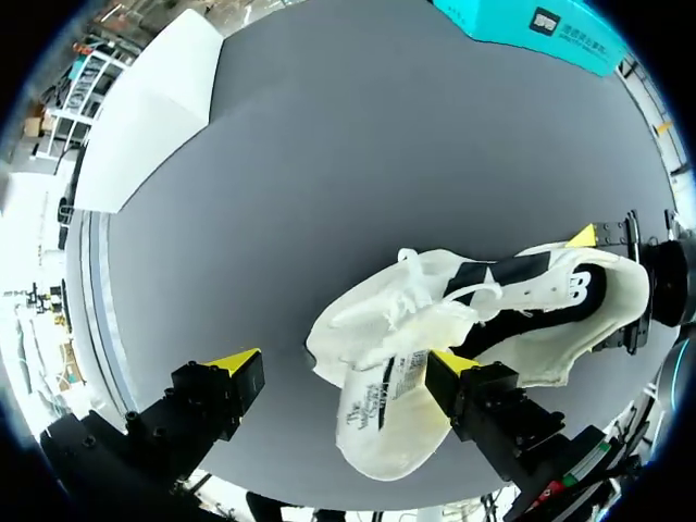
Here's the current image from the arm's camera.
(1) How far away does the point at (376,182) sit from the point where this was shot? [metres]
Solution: 0.205m
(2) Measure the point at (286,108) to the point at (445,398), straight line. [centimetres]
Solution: 31.2cm
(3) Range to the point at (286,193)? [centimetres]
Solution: 22.7cm
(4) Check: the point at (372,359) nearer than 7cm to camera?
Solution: No
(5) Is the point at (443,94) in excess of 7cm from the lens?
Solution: Yes
